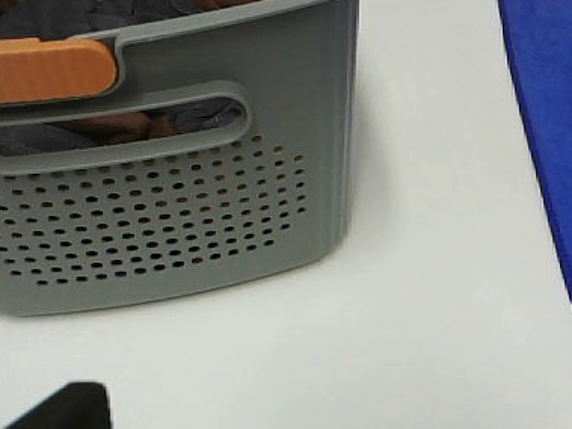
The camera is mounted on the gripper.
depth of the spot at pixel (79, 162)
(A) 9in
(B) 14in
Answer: B
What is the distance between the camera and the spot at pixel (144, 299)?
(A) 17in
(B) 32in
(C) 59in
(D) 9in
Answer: A
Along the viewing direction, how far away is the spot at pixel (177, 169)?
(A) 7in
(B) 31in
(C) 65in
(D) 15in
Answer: D
